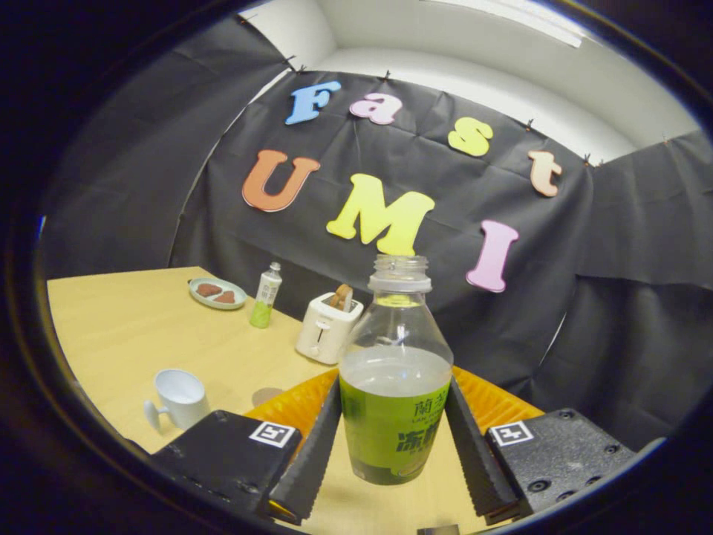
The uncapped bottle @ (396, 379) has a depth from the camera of 9.7 cm.
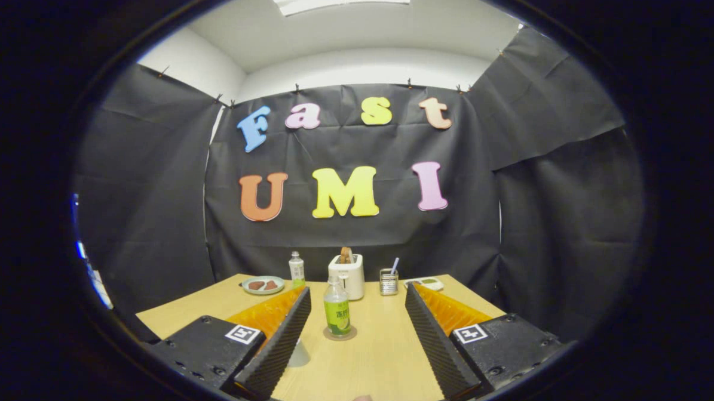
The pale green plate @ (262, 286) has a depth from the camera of 69.8 cm.
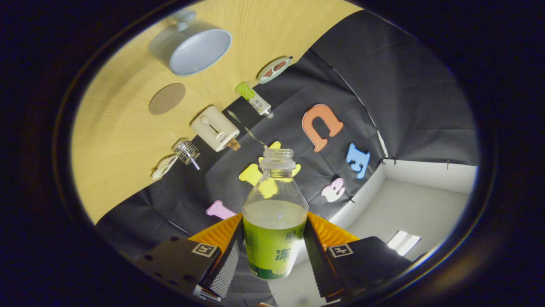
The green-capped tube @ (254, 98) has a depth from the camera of 48.9 cm.
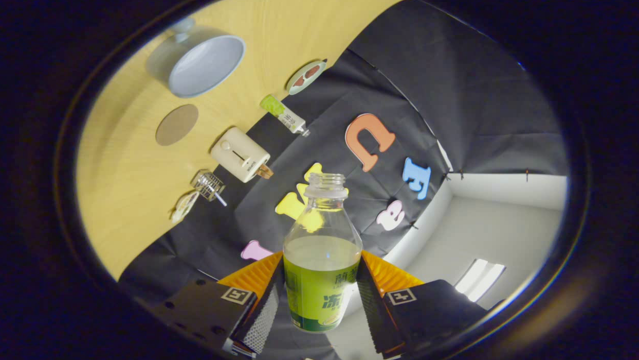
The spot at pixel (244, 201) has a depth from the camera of 76.1 cm.
